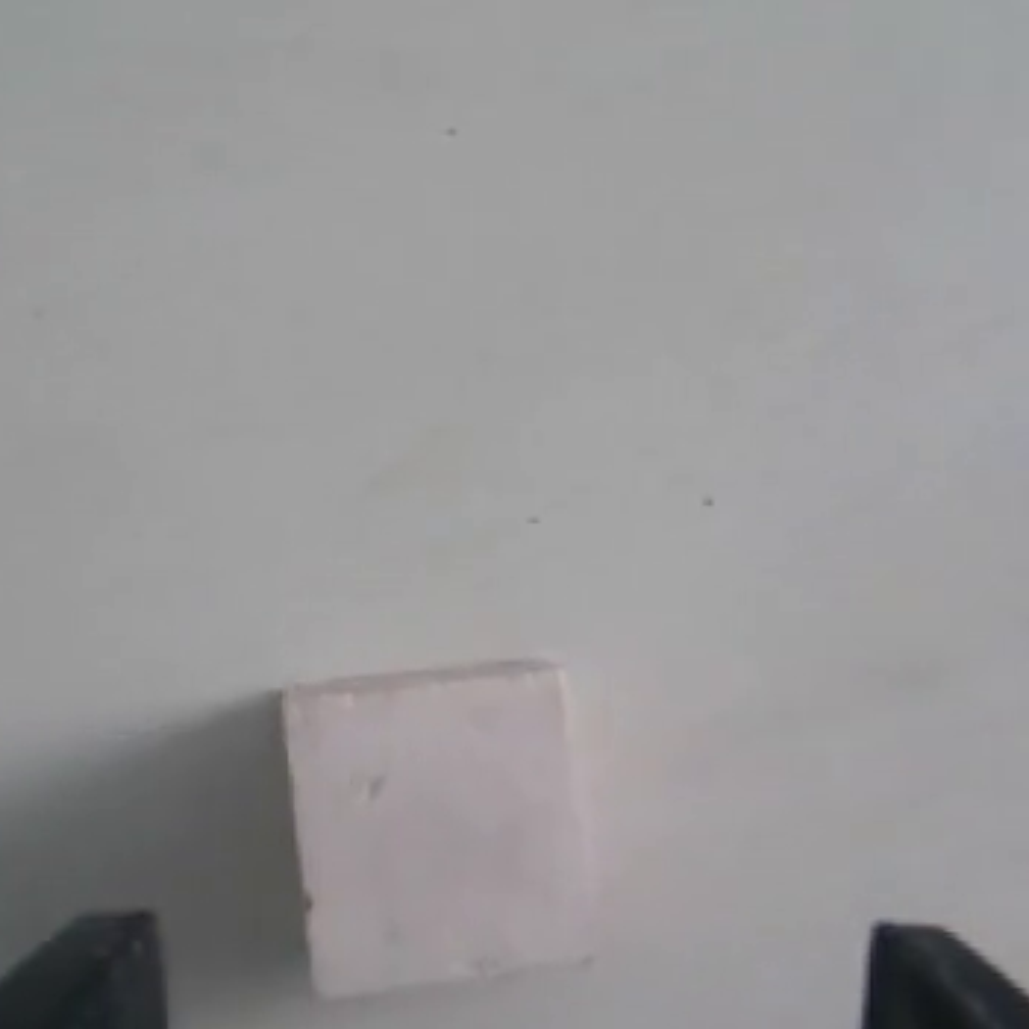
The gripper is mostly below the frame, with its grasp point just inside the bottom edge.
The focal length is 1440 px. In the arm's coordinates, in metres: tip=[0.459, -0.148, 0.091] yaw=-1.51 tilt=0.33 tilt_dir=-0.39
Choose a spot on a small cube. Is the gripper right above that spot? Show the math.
Small cube: at (445, 865)
Going straight down, the gripper lands at: (445, 845)
Gap right in the picture ≈ 0.000 m
Gap up in the picture ≈ -0.003 m
Picture right, in the arm's axes = (cos(yaw), sin(yaw)) = (cos(-1.51), sin(-1.51)) = (0.061, -0.998)
Picture up, in the arm's axes = (-sin(yaw), cos(yaw)) = (0.998, 0.061)
Move = gap right · picture right + gap up · picture up = 0.000 · (0.061, -0.998) + (-0.003) · (0.998, 0.061) = (-0.003, 0.000) m
New position = tip + move = (0.459, -0.148) + (-0.003, 0.000) = (0.456, -0.148) m
Distance to move = √((-0.003)² + 0.000²) = 0.003 m
Lined up (within 0.02 m)? 0.003 < 0.02, so yes
